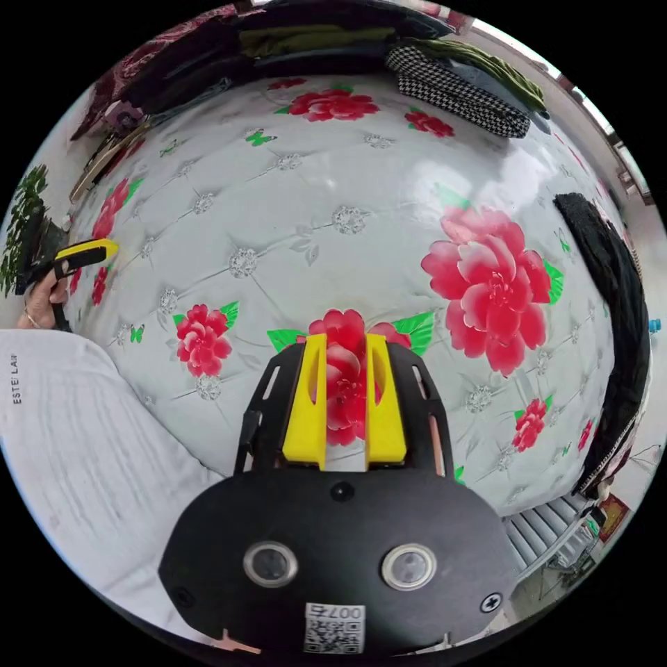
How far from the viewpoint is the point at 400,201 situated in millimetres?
173

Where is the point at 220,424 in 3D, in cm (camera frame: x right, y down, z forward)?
(-13.2, 9.6, 19.3)

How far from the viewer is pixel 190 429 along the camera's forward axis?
19.6cm

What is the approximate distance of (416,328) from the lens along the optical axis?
17.7 centimetres

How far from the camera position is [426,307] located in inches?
6.93

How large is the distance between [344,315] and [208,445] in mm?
226

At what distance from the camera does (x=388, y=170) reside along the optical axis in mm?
171

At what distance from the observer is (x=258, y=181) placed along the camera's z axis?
18.0 centimetres

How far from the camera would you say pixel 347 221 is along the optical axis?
17.8 cm

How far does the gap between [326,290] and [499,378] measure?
0.214 m

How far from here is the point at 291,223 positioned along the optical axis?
181mm

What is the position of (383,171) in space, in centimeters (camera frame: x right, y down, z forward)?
(5.7, -19.7, 17.2)

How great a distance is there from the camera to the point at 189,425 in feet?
0.644

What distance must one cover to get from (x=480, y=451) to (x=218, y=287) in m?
0.356

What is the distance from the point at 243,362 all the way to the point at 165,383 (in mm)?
129

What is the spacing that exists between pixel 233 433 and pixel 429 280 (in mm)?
267

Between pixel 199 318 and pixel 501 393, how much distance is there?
0.355 m

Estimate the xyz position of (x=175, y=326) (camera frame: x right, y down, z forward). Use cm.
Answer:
(-19.3, -1.8, 19.1)
